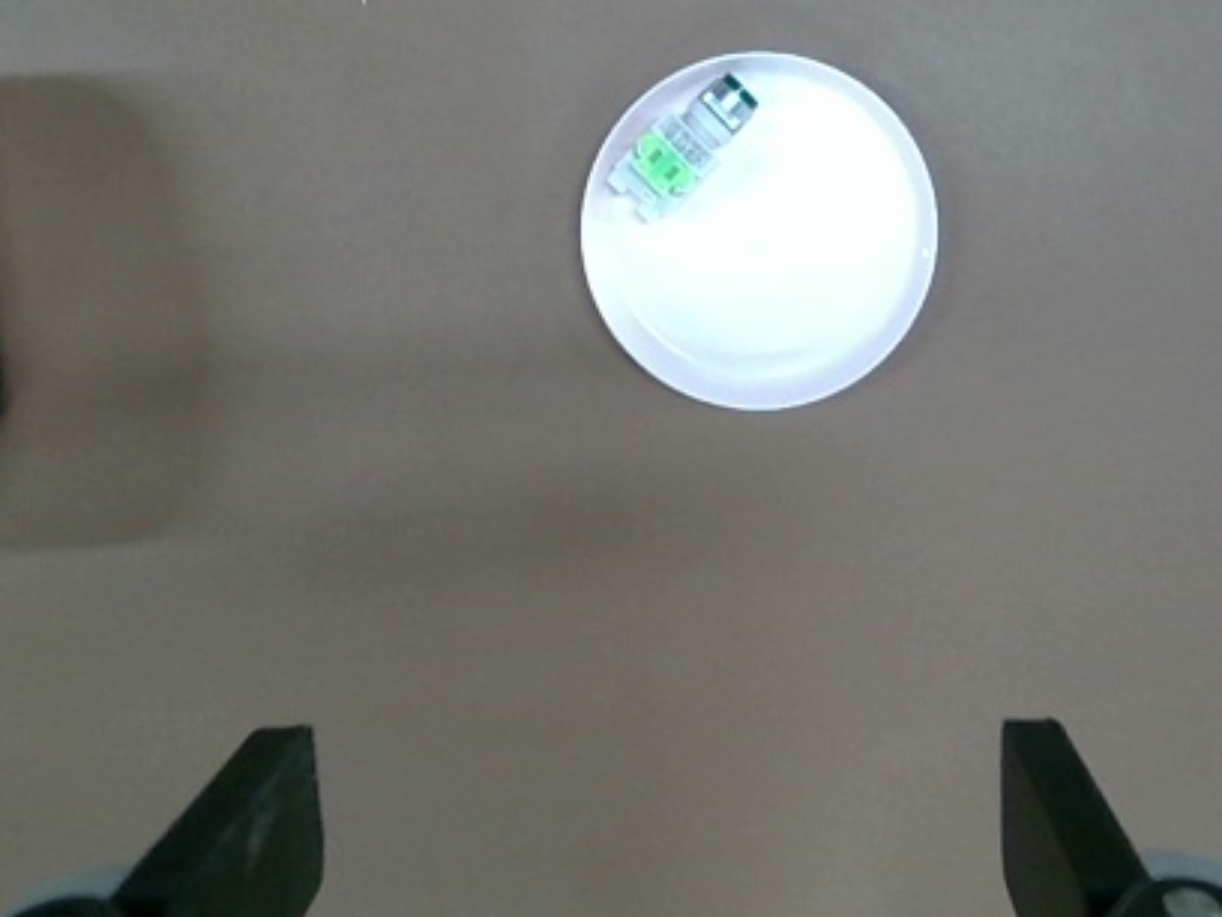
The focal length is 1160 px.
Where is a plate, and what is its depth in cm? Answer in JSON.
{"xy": [780, 280], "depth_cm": 61.5}
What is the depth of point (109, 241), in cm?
62.0
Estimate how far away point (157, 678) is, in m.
0.65
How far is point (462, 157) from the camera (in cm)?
61.3
